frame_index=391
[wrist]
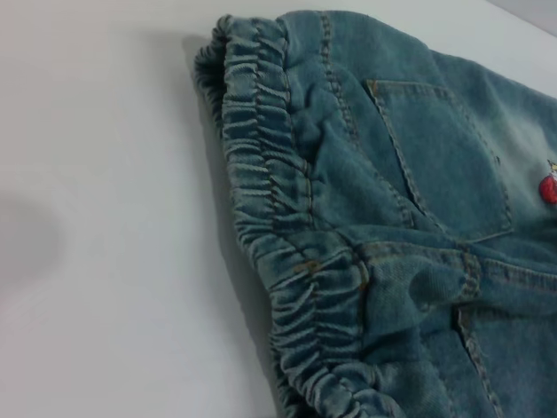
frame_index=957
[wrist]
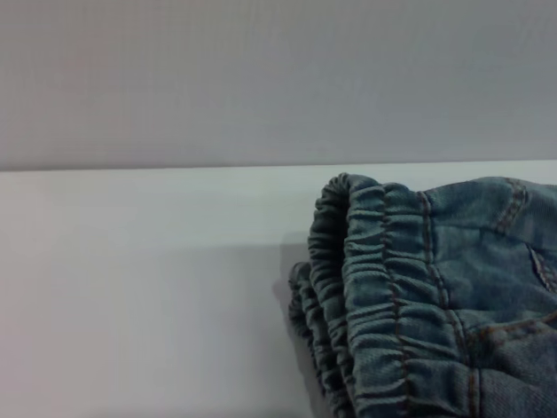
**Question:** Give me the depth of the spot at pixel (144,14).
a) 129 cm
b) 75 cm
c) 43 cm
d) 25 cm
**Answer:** d) 25 cm

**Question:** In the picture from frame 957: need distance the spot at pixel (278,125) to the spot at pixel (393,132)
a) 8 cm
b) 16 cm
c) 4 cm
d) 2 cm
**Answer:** a) 8 cm

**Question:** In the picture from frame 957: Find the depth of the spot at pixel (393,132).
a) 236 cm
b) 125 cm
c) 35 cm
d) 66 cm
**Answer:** c) 35 cm

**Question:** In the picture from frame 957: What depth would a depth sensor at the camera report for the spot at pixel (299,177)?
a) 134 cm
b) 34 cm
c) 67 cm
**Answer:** b) 34 cm

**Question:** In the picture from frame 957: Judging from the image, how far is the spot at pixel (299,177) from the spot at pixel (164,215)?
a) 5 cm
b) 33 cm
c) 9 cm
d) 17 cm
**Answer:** c) 9 cm

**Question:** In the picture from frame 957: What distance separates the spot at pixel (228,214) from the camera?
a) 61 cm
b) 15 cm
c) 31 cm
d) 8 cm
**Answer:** c) 31 cm

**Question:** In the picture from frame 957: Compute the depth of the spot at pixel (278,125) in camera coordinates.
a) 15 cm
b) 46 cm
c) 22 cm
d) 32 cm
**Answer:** d) 32 cm

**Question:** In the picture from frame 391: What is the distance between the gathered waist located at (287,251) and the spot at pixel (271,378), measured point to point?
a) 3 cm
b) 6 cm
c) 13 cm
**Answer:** b) 6 cm

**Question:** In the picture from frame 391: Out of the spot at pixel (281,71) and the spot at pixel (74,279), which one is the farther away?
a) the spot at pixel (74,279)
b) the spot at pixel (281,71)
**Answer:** b) the spot at pixel (281,71)

